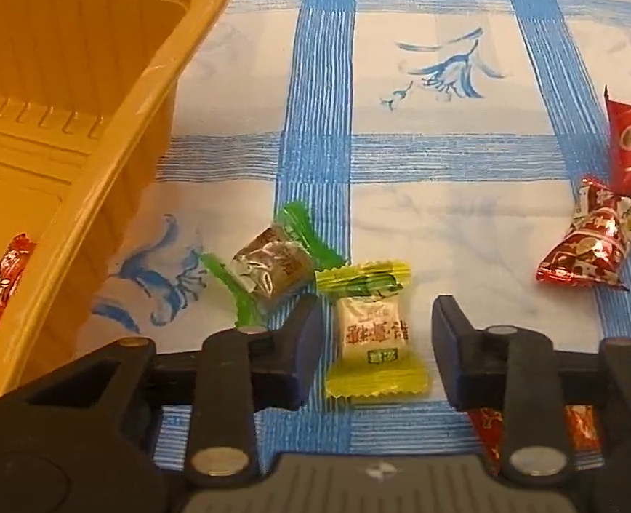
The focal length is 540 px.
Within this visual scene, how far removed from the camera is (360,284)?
0.179 meters

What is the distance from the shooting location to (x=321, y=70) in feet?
0.789

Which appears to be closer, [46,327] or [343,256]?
[46,327]

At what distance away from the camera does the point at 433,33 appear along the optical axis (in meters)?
0.249

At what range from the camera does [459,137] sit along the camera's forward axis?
217 millimetres

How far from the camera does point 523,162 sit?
0.209 m

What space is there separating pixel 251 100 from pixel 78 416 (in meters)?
0.187

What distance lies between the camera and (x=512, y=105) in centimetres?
22.5

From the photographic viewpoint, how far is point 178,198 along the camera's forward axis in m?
0.211

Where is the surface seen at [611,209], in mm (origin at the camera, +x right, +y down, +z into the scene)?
(106, -14, 175)

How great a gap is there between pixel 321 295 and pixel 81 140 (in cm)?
13.3

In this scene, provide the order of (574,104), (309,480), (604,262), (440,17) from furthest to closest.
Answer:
(440,17)
(574,104)
(604,262)
(309,480)

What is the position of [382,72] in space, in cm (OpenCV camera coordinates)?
(3.0, -8.4, 23.8)

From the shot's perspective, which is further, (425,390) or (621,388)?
(425,390)

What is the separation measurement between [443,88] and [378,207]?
0.071 meters

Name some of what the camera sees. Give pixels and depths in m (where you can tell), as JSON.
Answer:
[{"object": "orange tray", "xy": [162, 78], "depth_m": 0.154}, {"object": "red wrapper", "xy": [583, 426]}, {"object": "yellow candy", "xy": [371, 340], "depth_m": 0.168}, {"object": "small red candy", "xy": [595, 245], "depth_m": 0.172}]

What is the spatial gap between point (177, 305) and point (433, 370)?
3.58 inches

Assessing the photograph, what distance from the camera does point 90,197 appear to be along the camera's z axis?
0.134m
